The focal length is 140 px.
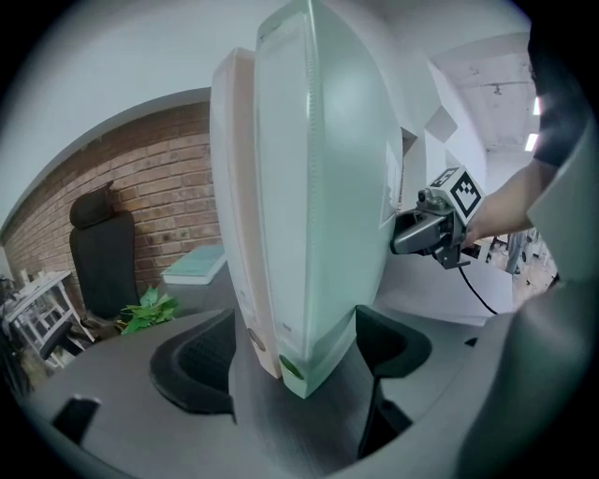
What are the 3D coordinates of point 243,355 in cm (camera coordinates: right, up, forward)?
(-8.3, -18.3, 17.8)

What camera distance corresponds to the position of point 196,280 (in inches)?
13.69

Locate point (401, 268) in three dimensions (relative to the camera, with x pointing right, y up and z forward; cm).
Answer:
(33.4, -9.6, 38.8)

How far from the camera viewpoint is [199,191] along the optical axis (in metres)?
0.537

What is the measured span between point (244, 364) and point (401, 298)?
34.2 centimetres

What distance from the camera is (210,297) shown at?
0.306m

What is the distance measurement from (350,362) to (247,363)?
0.155 meters

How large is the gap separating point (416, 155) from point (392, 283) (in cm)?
103.6

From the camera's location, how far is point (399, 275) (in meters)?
0.358

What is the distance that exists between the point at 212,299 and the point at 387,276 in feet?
1.551

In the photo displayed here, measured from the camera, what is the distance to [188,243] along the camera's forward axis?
0.576 m

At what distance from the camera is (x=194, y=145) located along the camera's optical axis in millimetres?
470

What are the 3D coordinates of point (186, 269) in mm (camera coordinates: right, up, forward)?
(-347, -97, 375)

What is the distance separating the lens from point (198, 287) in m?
0.339

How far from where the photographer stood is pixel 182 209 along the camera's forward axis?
53.0cm

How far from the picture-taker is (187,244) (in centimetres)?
57.6

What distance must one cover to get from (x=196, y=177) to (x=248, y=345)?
0.660 m
